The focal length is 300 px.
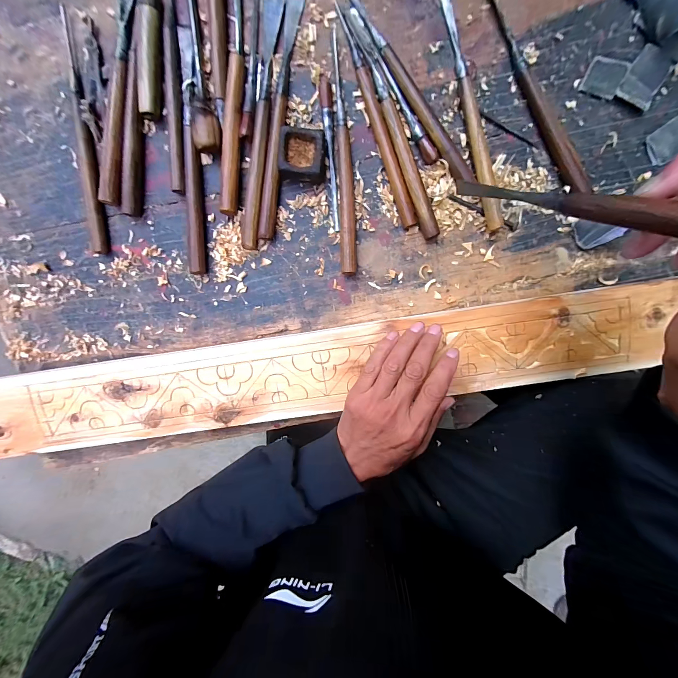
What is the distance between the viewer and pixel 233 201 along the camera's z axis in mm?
336

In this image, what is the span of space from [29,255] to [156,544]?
1.216ft

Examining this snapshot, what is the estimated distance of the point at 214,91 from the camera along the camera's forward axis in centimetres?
32.3

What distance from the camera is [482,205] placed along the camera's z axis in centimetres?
33.9

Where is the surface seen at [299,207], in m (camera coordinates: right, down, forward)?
(-0.046, -0.154, 0.350)

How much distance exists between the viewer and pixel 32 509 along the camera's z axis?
92.1 cm

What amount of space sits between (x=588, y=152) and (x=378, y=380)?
1.172 feet

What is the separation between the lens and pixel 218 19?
1.014 feet

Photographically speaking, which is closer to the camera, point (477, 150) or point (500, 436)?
point (477, 150)

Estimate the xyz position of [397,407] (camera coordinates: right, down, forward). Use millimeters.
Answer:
(56, 65, 283)

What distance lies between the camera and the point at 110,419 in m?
0.360

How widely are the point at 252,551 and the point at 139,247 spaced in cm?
36.6

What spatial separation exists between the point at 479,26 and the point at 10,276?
2.016ft

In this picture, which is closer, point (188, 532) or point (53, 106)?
point (188, 532)

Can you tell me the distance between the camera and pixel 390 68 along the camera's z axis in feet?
1.046

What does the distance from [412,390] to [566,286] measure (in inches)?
9.52

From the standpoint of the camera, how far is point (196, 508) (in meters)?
0.316

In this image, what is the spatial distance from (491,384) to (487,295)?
0.107 meters

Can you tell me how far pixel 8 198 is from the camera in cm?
35.1

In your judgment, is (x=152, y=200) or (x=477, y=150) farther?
(x=152, y=200)

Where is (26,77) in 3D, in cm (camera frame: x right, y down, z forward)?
(-34.6, -29.0, 33.0)
